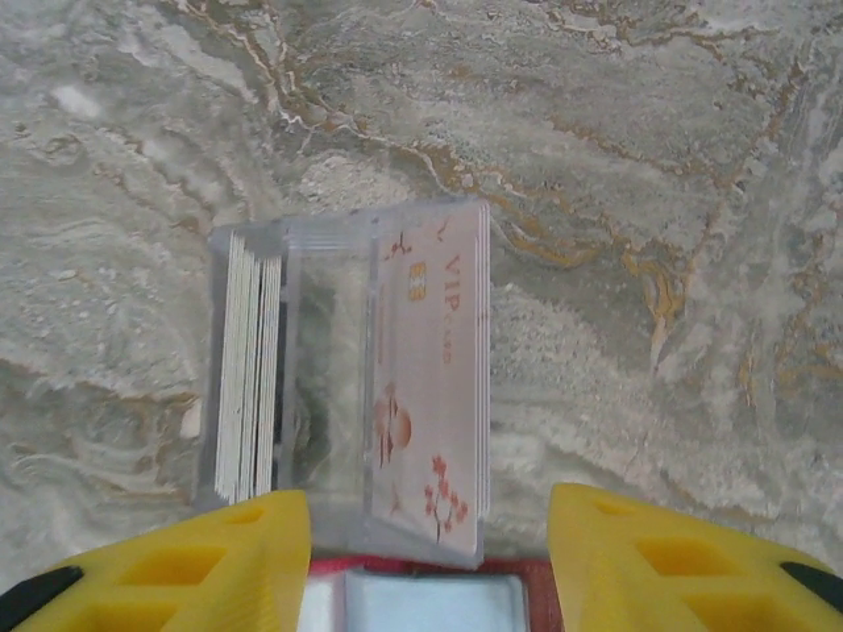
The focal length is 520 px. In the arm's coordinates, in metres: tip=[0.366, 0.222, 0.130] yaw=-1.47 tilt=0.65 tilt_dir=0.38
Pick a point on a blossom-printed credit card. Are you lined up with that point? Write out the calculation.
Blossom-printed credit card: pixel (428, 461)
Where the gripper would land if it went straight down: (464, 479)
Gap right in the picture: about -0.013 m
Gap up in the picture: about 0.003 m
Picture right, in the arm's axes = (cos(yaw), sin(yaw)) = (cos(-1.47), sin(-1.47)) = (0.101, -0.995)
Picture up, in the arm's axes = (-sin(yaw), cos(yaw)) = (0.995, 0.101)
Move = gap right * picture right + gap up * picture up = -0.013 * (0.101, -0.995) + 0.003 * (0.995, 0.101) = (0.002, 0.013) m
Target = tip + move = (0.366, 0.222) + (0.002, 0.013) = (0.368, 0.235) m
Distance to move = sqrt(0.002^2 + 0.013^2) = 0.013 m
Lined up (within 0.02 m)? 0.013 < 0.02, so yes
